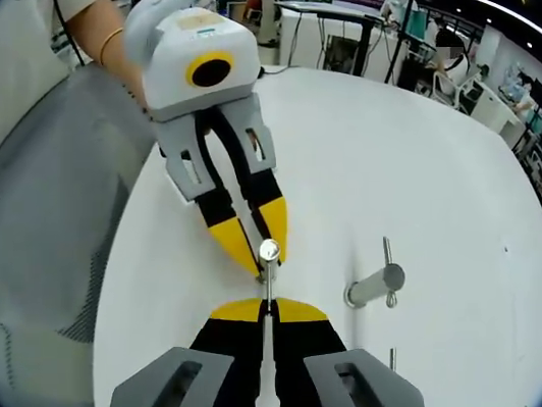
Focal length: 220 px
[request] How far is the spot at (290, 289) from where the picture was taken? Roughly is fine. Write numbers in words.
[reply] One hundred seventy-four millimetres
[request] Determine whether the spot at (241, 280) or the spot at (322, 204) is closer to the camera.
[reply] The spot at (241, 280)
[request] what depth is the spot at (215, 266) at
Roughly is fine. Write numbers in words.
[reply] One hundred eighty-one millimetres
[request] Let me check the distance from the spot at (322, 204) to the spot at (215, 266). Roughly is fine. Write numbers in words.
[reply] One hundred twenty-five millimetres
